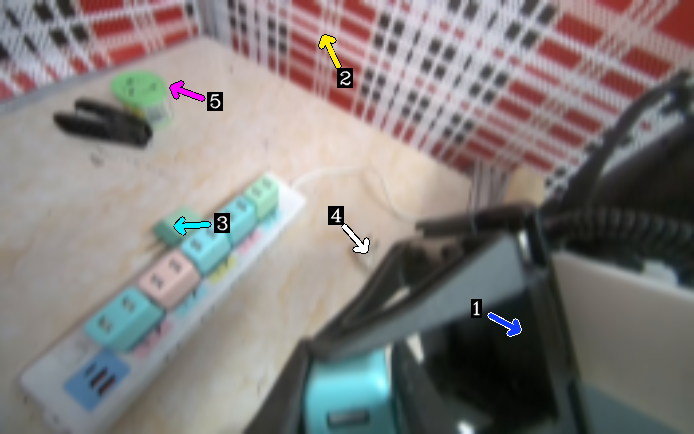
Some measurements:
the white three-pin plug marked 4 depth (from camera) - 14 in
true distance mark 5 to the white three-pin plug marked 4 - 18 in
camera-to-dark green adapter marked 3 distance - 12 in
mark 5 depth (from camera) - 18 in
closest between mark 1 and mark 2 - mark 1
